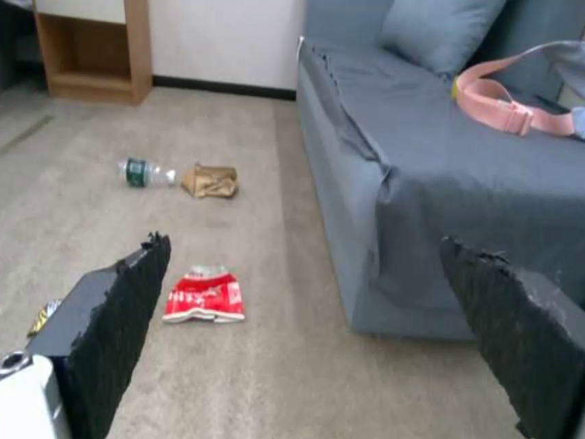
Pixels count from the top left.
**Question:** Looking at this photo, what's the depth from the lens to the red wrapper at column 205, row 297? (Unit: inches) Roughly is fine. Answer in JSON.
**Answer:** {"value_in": 29}

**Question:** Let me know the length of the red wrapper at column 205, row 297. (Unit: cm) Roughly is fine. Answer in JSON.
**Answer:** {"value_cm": 16}

